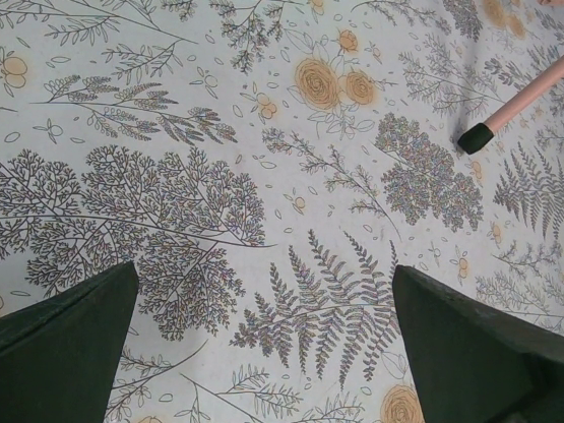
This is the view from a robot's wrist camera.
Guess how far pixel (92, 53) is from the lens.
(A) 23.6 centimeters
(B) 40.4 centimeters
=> (A)
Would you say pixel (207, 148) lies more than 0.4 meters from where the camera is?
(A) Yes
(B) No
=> (B)
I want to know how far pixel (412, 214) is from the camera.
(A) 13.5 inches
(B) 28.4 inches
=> (A)
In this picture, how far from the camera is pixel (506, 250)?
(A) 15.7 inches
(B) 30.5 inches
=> (A)
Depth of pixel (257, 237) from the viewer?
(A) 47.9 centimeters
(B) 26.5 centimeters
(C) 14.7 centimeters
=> (B)
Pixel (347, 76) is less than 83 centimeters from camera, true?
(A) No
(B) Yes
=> (B)
